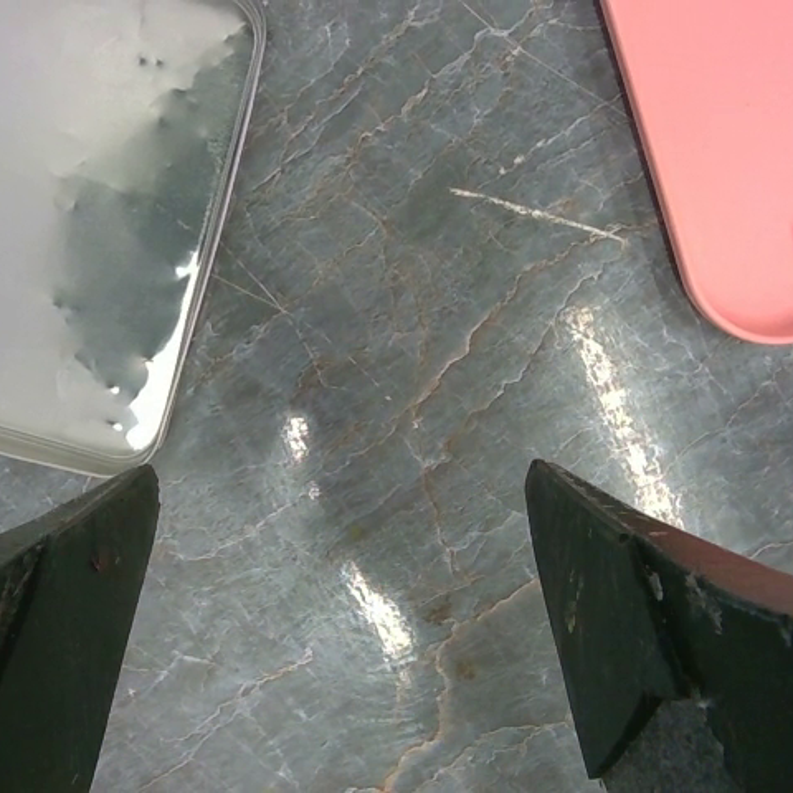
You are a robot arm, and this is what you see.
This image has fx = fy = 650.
Measured along the approach axis, the fingertips are short of the pink tray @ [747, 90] by 148 mm.
The pink tray is positioned to the gripper's right.
